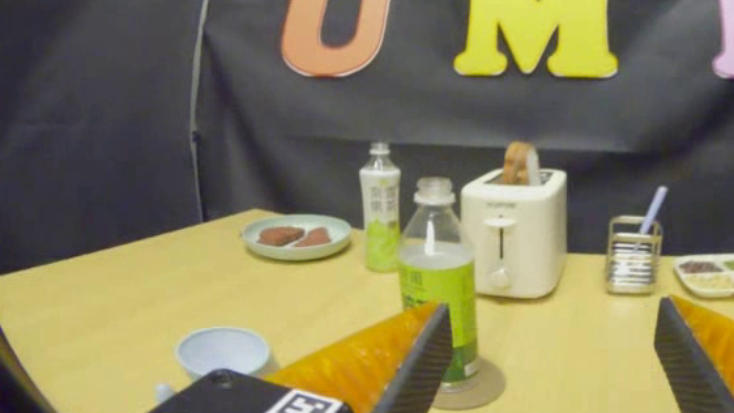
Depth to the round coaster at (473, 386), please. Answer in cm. 35.3 centimetres
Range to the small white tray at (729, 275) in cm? 41.4 centimetres
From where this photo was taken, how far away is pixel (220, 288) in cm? 58.8 centimetres
